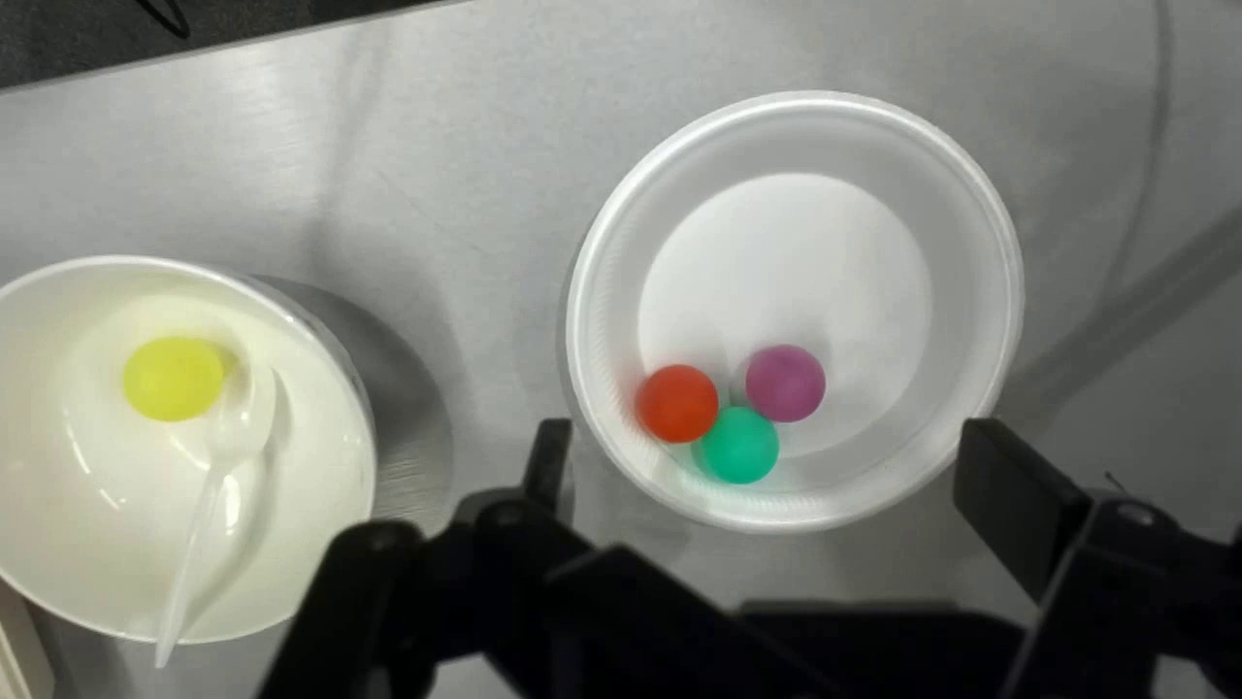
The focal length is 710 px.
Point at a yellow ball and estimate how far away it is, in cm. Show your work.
Position in the image: (179, 367)
Opposite edges: (154, 419), (191, 338)
Apparent size = sqrt((191 - 154)^2 + (419 - 338)^2) = 89 px
True size: about 4.0 cm
Distance = focal length * true size / apparent size = 710 * 4.0 / 89 = 31.9 cm
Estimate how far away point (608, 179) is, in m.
0.347
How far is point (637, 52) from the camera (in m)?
0.332
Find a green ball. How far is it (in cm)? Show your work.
Position in the image: (739, 445)
Opposite edges: (719, 478), (762, 417)
Apparent size = sqrt((762 - 719)^2 + (478 - 417)^2) = 75 px
True size: about 3.7 cm
Distance = focal length * true size / apparent size = 710 * 3.7 / 75 = 35.0 cm
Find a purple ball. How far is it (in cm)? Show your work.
Position in the image: (787, 382)
Opposite edges: (745, 383), (825, 383)
Apparent size = 825 - 745 = 80 px
True size: about 3.8 cm
Distance = focal length * true size / apparent size = 710 * 3.8 / 80 = 33.7 cm
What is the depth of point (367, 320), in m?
0.360
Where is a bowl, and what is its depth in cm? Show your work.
Position in the image: (803, 229)
Opposite edges: (653, 496), (933, 126)
Apparent size = sqrt((933 - 653)^2 + (496 - 126)^2) = 464 px
True size: about 22.0 cm
Distance = focal length * true size / apparent size = 710 * 22.0 / 464 = 33.7 cm
